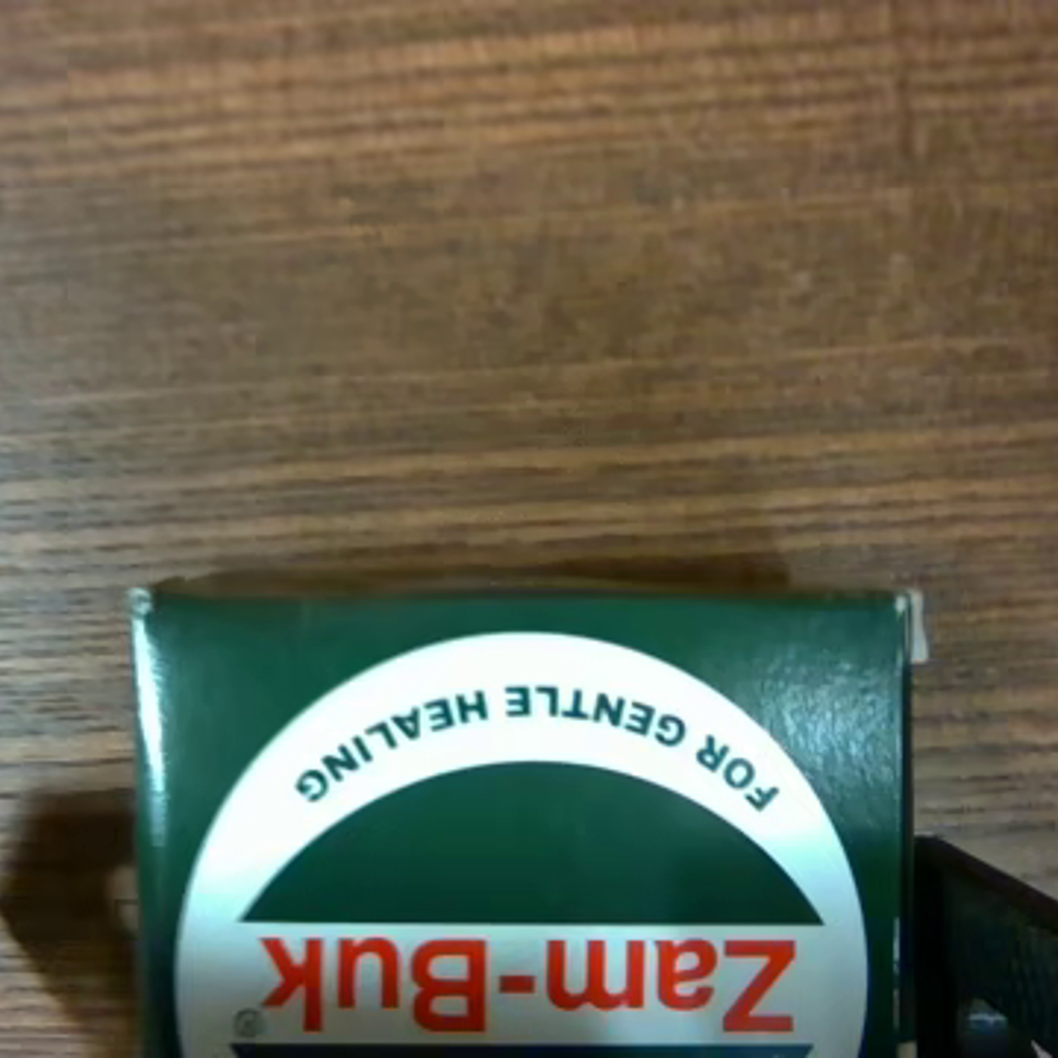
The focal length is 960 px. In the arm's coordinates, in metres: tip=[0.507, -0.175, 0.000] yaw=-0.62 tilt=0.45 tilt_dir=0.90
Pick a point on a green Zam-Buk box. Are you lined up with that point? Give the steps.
Green Zam-Buk box: pixel (524, 809)
Spot straight below the gripper: (433, 875)
Error right in the image ≈ 0.007 m
Error up in the image ≈ 0.011 m
Image right, in the arm's axes = (cos(yaw), sin(yaw)) = (cos(-0.62), sin(-0.62)) = (0.814, -0.581)
Image up, in the arm's axes = (-sin(yaw), cos(yaw)) = (0.581, 0.814)
Move = error right × image right + error up × image up = 0.007 × (0.814, -0.581) + 0.011 × (0.581, 0.814) = (0.012, 0.005) m
New position = tip + move = (0.507, -0.175) + (0.012, 0.005) = (0.519, -0.170) m
Length of the move = √(0.012² + 0.005²) = 0.013 m
Lined up (within 0.02 m)? 0.013 < 0.02, so yes
